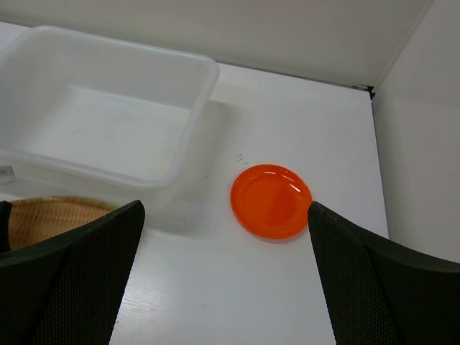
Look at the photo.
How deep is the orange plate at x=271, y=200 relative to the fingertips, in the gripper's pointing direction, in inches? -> 8.3 inches
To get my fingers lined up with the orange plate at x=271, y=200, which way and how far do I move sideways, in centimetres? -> right: 6.9 centimetres
